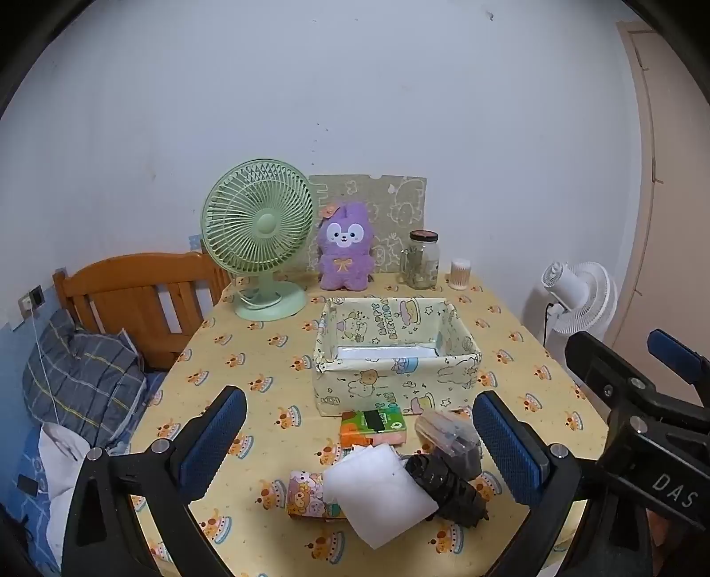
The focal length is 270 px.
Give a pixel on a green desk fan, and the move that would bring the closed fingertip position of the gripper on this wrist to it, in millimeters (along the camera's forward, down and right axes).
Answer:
[260,231], offset (293, -166, -164)

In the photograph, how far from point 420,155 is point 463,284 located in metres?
0.37

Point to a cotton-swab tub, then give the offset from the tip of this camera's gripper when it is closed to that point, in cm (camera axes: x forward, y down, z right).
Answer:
(460, 274), offset (54.2, -12.7, 26.7)

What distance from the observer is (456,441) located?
24.6 centimetres

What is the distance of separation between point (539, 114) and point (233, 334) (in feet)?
3.50

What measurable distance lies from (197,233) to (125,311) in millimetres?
451

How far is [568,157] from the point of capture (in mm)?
619

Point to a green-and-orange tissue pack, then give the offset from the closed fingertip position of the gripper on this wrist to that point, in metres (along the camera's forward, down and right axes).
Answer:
[374, 427], offset (0.145, 0.092, 0.017)

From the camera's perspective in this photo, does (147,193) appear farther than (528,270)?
No

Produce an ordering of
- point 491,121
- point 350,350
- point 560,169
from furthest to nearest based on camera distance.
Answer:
point 560,169, point 491,121, point 350,350

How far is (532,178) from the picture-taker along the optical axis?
0.66m

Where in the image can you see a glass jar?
(422, 262)

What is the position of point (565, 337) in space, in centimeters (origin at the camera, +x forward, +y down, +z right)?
(69.3, 9.0, 66.6)

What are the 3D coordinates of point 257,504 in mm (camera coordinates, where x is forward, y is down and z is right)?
(219, 205, -106)

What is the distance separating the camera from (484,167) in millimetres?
651

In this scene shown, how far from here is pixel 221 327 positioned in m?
0.52

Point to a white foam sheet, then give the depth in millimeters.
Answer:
(382, 495), 196 millimeters

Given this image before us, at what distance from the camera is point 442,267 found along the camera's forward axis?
2.584ft

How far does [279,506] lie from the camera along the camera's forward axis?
0.727ft

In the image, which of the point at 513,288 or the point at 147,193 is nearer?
the point at 147,193

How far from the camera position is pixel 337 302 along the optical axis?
0.42m

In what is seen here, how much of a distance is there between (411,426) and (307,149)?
0.66m

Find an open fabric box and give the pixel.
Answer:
(395,355)
